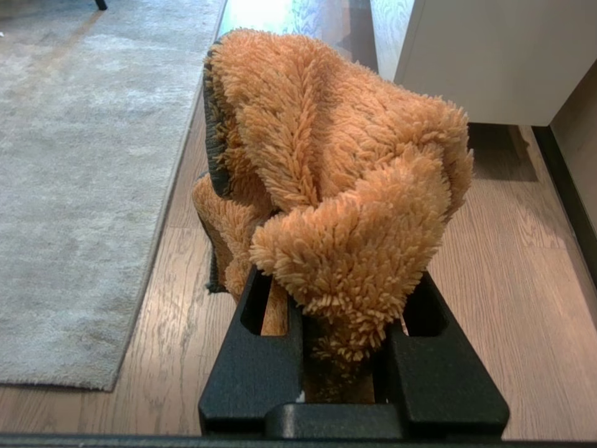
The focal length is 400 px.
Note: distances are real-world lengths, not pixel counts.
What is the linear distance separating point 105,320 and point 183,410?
22.6cm

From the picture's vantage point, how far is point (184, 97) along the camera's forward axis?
109.2 centimetres

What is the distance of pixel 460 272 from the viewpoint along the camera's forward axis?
845 mm

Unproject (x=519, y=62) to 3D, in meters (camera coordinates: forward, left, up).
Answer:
(0.803, -0.452, 0.331)

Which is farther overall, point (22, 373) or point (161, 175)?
point (161, 175)

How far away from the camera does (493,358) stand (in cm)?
73.5

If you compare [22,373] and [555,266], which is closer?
[22,373]

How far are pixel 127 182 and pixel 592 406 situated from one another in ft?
3.445

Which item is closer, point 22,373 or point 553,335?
point 22,373

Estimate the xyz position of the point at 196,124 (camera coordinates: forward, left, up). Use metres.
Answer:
(1.047, 0.273, 0.265)

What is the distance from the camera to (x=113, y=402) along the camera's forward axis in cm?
66.8

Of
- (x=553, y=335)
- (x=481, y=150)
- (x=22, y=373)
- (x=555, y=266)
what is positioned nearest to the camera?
(x=22, y=373)

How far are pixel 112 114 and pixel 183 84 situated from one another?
0.213 m

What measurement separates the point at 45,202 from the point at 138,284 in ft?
1.037

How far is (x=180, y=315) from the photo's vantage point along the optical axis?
757mm

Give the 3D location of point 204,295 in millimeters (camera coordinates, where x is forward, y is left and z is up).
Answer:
(781, 187, -139)

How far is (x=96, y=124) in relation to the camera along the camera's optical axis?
1.017m

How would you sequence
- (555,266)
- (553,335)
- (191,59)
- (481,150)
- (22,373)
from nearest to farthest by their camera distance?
1. (22,373)
2. (553,335)
3. (555,266)
4. (481,150)
5. (191,59)

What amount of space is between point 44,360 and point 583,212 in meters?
1.120

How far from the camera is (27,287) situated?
2.516 feet

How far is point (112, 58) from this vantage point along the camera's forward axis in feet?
3.821

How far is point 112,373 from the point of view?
0.686 m

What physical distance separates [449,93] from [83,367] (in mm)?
907
